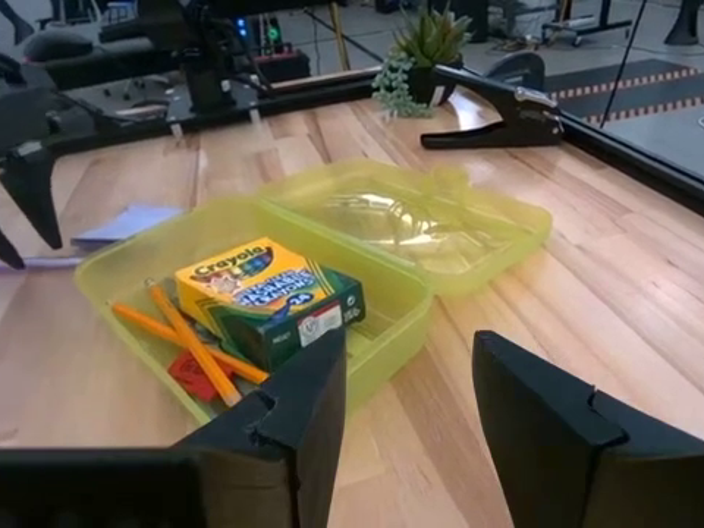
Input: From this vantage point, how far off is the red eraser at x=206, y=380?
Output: 26.0 centimeters.
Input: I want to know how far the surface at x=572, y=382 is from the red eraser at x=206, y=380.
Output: 22.1 centimeters.
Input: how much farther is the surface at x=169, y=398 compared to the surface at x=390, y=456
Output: 4.7 centimeters.
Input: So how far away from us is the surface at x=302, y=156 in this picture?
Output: 54.1 centimeters.
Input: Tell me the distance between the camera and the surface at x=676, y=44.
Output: 356.8 centimeters.
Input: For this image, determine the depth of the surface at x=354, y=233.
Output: 39.0 centimeters.
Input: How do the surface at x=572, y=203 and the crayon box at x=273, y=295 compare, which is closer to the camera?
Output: The crayon box at x=273, y=295.
